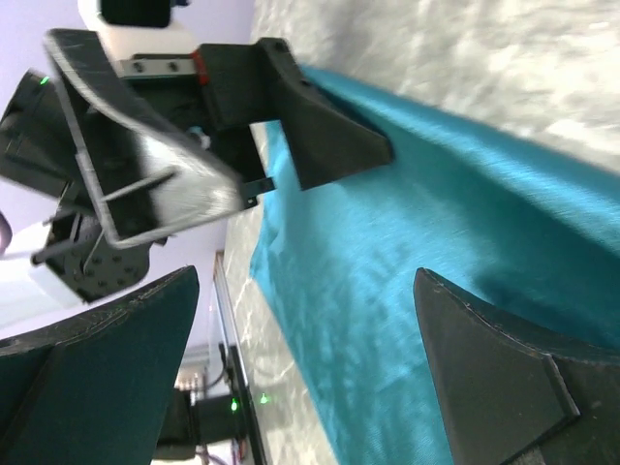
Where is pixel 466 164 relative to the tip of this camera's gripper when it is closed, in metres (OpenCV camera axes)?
(0.064, -0.045, 0.001)

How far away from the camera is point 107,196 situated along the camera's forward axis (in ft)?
0.562

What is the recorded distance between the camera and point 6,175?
0.243 m

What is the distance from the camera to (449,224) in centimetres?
16.3

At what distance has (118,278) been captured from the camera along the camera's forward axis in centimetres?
29.4

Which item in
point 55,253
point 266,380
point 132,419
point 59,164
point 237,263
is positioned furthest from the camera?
point 237,263

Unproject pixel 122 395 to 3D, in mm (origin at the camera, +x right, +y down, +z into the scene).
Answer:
(-48, 41, 94)

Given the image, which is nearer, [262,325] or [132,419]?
[132,419]

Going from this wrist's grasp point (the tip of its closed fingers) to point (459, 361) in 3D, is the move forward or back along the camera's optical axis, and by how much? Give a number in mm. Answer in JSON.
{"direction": "back", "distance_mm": 47}

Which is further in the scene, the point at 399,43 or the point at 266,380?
the point at 266,380

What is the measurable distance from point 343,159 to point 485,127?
0.282ft

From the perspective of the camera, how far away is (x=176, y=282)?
0.420ft

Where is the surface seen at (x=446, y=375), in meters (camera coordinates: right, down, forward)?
(0.038, 0.043, 0.113)

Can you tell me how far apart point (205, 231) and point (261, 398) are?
32.8cm

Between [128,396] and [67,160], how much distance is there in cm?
20.3

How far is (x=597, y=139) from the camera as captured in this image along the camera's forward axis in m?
0.108

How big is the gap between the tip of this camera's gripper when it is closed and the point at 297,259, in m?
0.187

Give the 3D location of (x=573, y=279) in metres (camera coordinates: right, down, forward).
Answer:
(0.078, 0.015, 0.114)

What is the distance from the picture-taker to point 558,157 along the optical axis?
118 mm

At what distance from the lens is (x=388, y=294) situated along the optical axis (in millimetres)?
207

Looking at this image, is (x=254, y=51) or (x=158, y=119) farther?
(x=254, y=51)

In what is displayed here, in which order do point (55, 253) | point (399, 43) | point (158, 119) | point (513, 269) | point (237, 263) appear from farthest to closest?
point (237, 263), point (55, 253), point (399, 43), point (158, 119), point (513, 269)

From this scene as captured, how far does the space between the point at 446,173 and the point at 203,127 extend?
0.147 metres

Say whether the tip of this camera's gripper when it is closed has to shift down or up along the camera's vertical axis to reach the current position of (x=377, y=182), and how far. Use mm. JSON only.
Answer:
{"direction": "up", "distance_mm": 45}

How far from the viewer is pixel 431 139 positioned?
0.549 feet

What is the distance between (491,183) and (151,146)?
0.137 meters

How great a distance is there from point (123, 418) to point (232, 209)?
0.232ft
